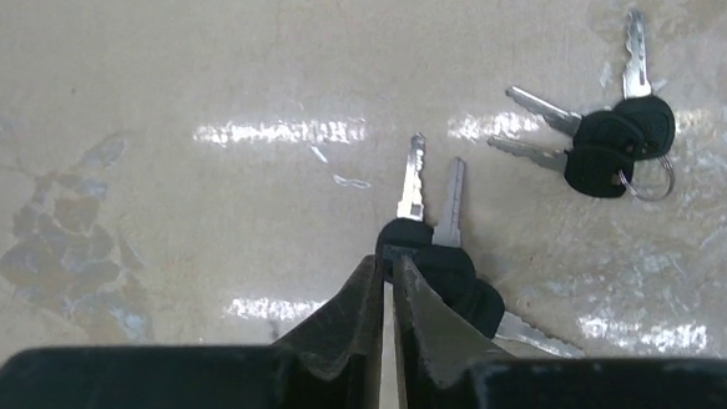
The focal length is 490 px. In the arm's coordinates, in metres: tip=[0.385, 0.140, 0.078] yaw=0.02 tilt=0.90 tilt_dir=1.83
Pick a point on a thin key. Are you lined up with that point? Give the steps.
Thin key: at (410, 206)
Going straight down, the gripper lands at: (424, 249)
Gap right in the picture ~ -0.008 m
Gap up in the picture ~ 0.018 m
Picture right, in the arm's axes = (cos(yaw), sin(yaw)) = (cos(0.02), sin(0.02)) = (1.000, 0.020)
Picture up, in the arm's axes = (-sin(yaw), cos(yaw)) = (-0.020, 1.000)
Move = gap right * picture right + gap up * picture up = -0.008 * (1.000, 0.020) + 0.018 * (-0.020, 1.000) = (-0.008, 0.018) m
Goal = tip + move = (0.385, 0.140) + (-0.008, 0.018) = (0.377, 0.158) m
Distance to move = sqrt((-0.008)**2 + 0.018**2) = 0.01970 m
Lined up (within 0.02 m)? 0.01970 < 0.02, so yes
